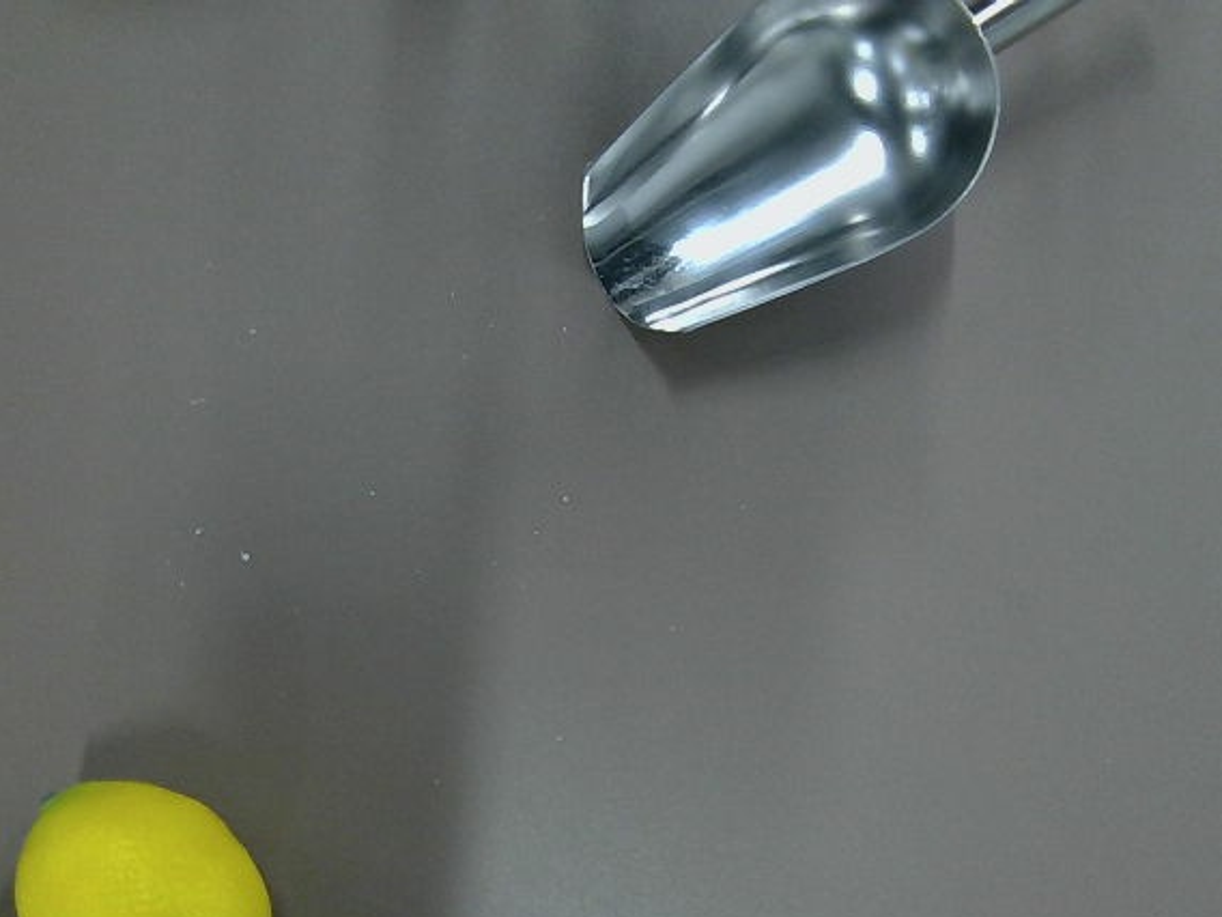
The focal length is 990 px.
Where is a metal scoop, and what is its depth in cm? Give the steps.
Position in the image: (829, 128)
Edges: (583, 226), (993, 57)
Apparent span = sqrt((993 - 583)**2 + (226 - 57)**2) = 443 px
Real span ~ 14.8 cm
Depth = focal length * real span / apparent span = 990 * 14.8 / 443 = 33.1 cm
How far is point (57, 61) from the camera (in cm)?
37.3
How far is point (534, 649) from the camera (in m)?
0.362
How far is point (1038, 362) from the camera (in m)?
0.368
